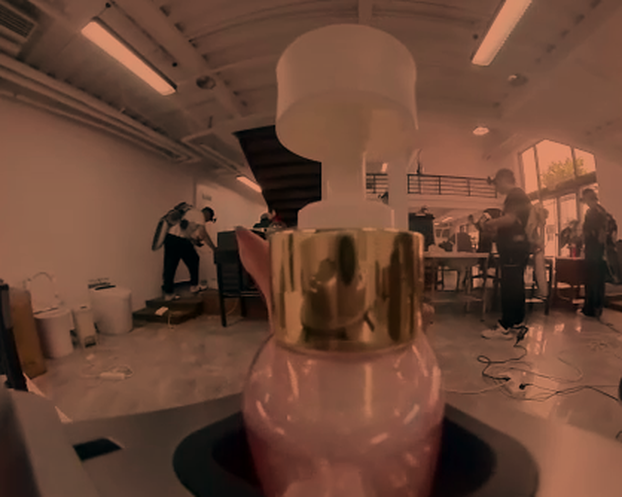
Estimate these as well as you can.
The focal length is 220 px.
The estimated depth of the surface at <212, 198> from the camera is 5.1 m.
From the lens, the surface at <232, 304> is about 3.0 m away.
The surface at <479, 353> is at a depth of 1.3 m.
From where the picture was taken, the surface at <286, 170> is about 4.0 m away.
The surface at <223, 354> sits 1.7 m from the camera.
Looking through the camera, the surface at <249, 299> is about 3.0 m away.
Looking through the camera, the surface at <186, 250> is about 3.4 m away.
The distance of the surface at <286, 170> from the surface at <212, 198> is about 2.1 m.
